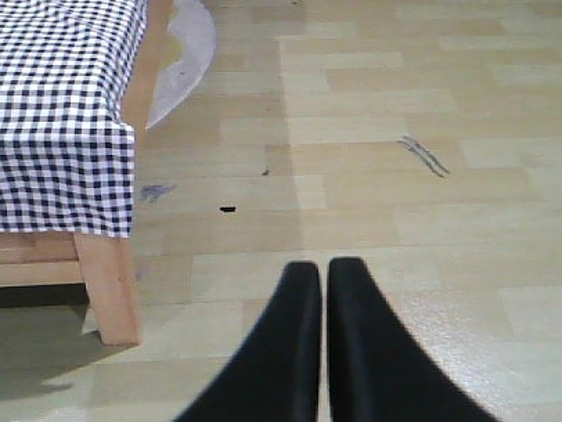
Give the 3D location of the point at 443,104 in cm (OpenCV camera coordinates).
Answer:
(46.0, -30.0, 190.1)

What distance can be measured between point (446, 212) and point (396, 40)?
85.4 centimetres

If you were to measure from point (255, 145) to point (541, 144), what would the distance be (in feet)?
2.445

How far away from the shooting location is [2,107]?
1.004 meters

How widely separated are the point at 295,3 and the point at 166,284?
4.566 feet

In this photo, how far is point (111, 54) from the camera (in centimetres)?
109.4

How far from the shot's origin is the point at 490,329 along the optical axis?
4.276 feet

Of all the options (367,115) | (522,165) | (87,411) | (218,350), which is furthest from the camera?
(367,115)

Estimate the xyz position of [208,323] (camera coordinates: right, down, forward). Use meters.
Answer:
(-0.132, 0.204, 1.308)

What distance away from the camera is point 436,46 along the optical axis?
7.125 feet

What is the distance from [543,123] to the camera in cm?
182.5

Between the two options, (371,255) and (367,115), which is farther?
(367,115)

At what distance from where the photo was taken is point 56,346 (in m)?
1.269

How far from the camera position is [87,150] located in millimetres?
989

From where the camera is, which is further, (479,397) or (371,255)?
(371,255)

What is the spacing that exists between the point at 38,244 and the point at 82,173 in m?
0.174

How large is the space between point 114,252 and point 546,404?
76.1 centimetres

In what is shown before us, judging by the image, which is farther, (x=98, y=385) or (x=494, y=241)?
(x=494, y=241)

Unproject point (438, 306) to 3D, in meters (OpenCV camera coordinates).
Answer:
(0.305, 0.184, 1.345)

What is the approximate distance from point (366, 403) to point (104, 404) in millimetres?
1179

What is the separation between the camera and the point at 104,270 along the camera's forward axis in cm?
114.6

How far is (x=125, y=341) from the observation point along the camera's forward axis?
4.143 ft

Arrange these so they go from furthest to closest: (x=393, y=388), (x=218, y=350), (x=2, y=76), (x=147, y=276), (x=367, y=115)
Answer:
(x=367, y=115)
(x=147, y=276)
(x=218, y=350)
(x=2, y=76)
(x=393, y=388)
